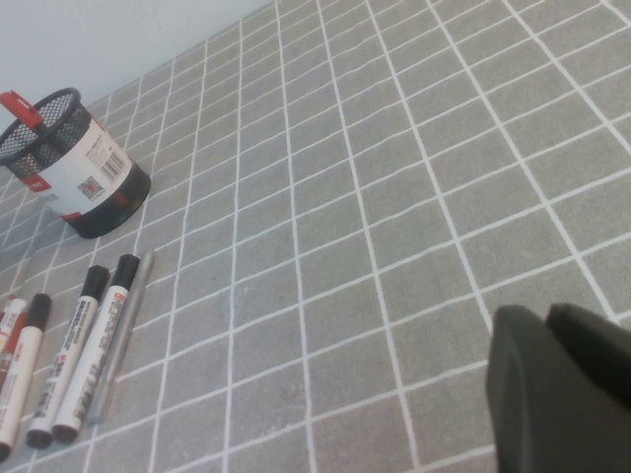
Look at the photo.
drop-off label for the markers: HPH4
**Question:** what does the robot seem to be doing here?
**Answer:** it looks like it's sorting pens and markers, maybe putting them into the mesh cup.

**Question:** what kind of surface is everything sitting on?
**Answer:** it's all on a grey tiled surface with pale grout lines.

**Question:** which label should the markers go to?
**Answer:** the markers should go to HPH4.

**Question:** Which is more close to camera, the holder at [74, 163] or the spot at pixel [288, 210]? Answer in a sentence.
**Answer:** Out of the holder at [74, 163] and the spot at pixel [288, 210], closest to the camera is the spot at pixel [288, 210].

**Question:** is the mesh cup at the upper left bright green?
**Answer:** no, the mesh cup is black with a white label around it.

